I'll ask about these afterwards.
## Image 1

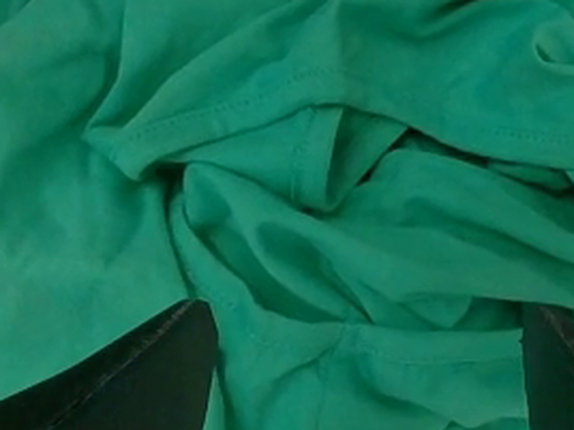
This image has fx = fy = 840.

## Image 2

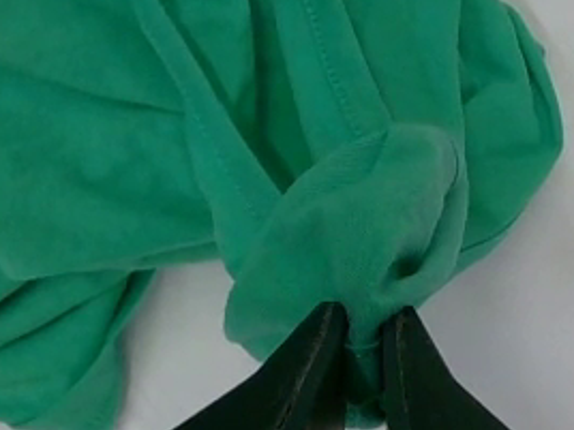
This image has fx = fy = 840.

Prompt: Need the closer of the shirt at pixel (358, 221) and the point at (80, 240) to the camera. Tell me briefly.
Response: The shirt at pixel (358, 221), it seems.

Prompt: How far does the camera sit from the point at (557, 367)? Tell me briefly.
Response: 28.2 centimeters from the camera.

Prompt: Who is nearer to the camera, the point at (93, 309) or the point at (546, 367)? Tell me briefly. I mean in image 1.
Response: The point at (546, 367).

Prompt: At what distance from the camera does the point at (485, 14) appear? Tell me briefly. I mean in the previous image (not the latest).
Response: It's 24.8 centimeters away.

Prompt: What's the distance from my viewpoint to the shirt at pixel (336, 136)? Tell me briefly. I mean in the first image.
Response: I'd say 24.1 centimeters.

